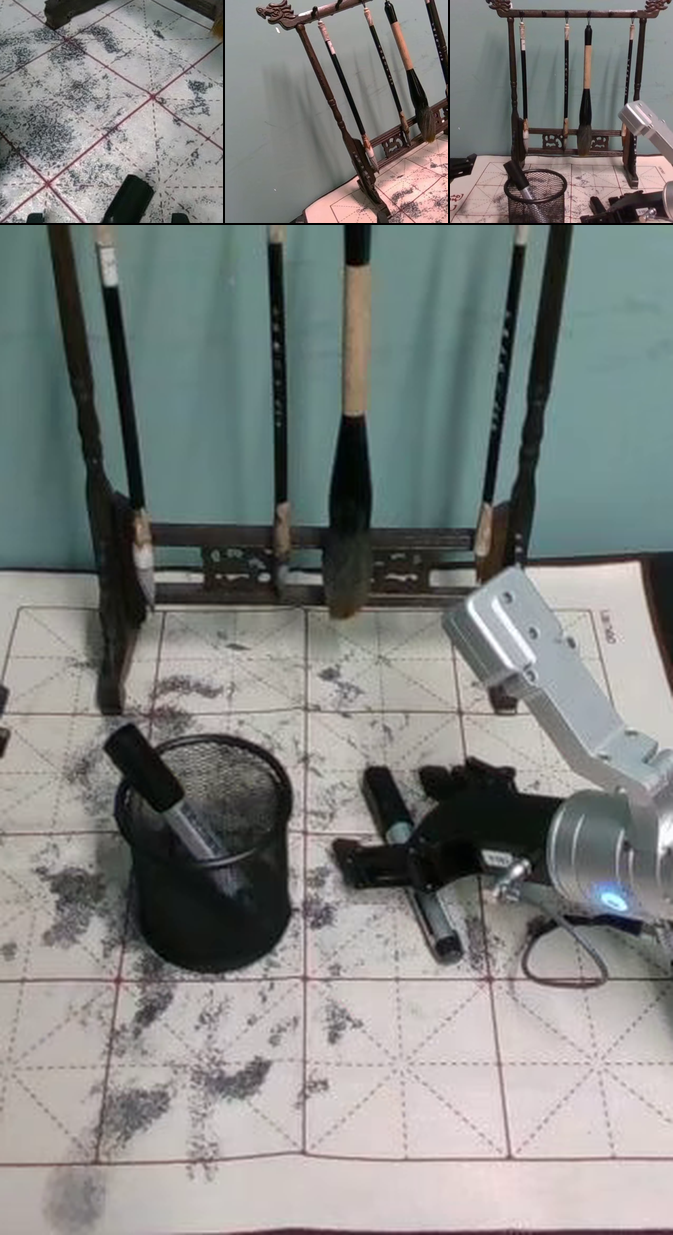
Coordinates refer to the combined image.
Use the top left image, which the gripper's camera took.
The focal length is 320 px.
Depth comparison of the spot at (116, 156) and the spot at (105, 45): the farther is the spot at (105, 45).
Seen from the camera, the spot at (62, 41) lies at a depth of 11.1 inches.
The z-distance from the camera to the spot at (65, 29) is 11.5 inches.
The spot at (7, 64) sits 10.3 inches from the camera.
The estimated depth of the spot at (213, 76) from the camera is 10.2 inches.
The Euclidean distance from the spot at (62, 41) to the spot at (106, 171) measures 5.3 inches.
The image puts the spot at (106, 171) at a depth of 8.0 inches.
